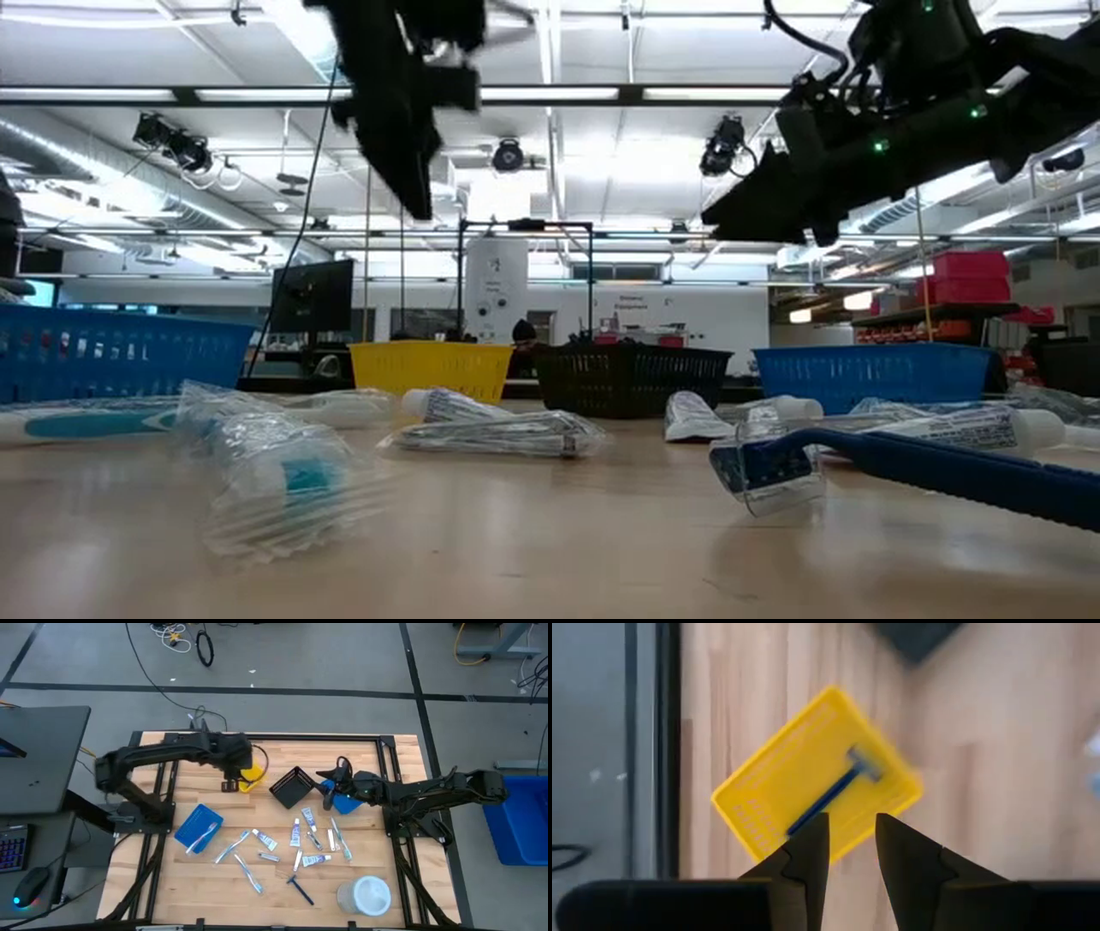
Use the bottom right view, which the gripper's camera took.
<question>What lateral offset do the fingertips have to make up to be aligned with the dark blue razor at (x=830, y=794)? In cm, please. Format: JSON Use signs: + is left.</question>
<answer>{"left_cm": 0.8}</answer>
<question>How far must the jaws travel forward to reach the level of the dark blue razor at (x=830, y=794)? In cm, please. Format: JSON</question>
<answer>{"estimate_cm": 15.9}</answer>
